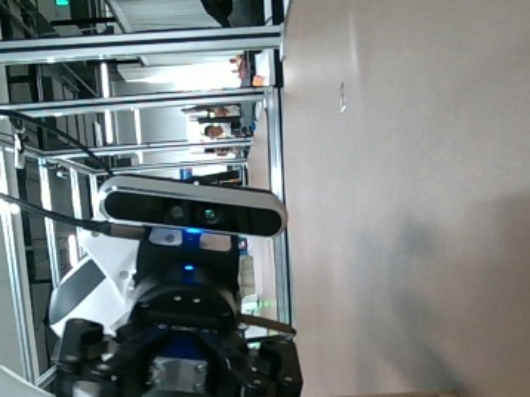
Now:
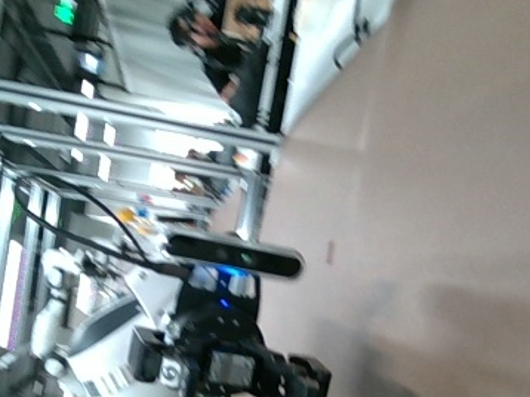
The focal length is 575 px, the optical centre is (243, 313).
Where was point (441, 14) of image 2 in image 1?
out of view
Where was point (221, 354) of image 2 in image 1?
moved
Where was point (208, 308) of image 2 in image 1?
moved
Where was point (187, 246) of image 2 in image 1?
moved
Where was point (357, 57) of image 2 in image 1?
out of view
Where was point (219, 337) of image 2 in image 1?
moved
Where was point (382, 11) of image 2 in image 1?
out of view
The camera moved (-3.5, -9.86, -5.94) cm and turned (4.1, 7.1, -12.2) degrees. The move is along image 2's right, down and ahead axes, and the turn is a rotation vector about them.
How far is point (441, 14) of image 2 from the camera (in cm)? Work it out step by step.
Same point in image 1: out of view, so can't triangulate
Estimated depth ≈ 48.6 cm
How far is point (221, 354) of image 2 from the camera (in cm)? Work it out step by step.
Same point in image 1: it moved, so can't triangulate
Estimated depth ≈ 38.7 cm
